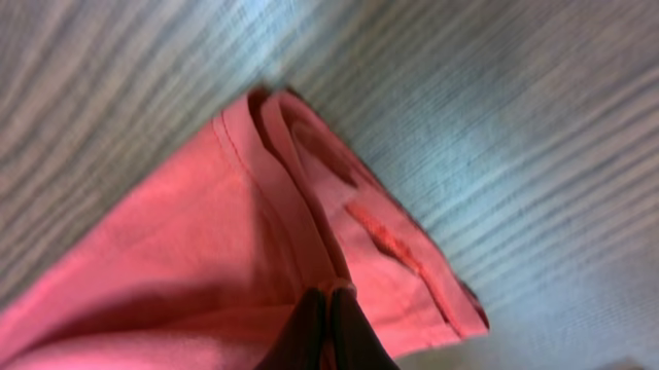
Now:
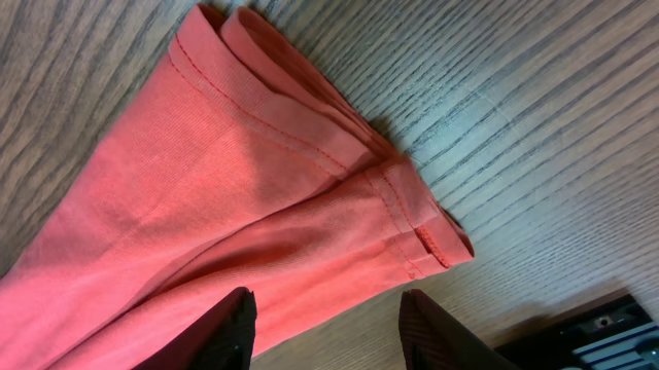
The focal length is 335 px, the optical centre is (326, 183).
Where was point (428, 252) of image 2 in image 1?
[445, 321]
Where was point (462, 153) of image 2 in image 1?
[480, 234]
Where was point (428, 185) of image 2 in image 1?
[448, 259]
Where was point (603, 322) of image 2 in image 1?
out of view
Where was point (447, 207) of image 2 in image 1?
[464, 278]
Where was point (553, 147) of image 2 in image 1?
[563, 233]
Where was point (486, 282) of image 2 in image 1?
[500, 353]
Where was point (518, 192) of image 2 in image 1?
[531, 271]
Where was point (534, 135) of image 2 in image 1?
[546, 221]
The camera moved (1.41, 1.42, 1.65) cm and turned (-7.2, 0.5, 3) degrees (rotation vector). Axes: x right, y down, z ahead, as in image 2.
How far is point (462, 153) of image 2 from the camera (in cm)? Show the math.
Same point in image 1: (480, 234)
Lens distortion: small
Without the rotation = (480, 234) rotated by (7.2, -0.5, -3) degrees = (476, 184)
Parallax in y = 184 - 153 = 31 px
Pixels from centre = 184 - 183 = 1 px
Depth = (focal length * move down - pixels from centre * move ahead) / parallax = (335 * 1.42 - 1 * 1.65) / 31 = (475.7 - 1.65) / 31 = 474.05 / 31 = 15.3 cm
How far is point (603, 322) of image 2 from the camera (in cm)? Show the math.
Same point in image 1: out of view, so can't triangulate
Depth ~ 22.5 cm
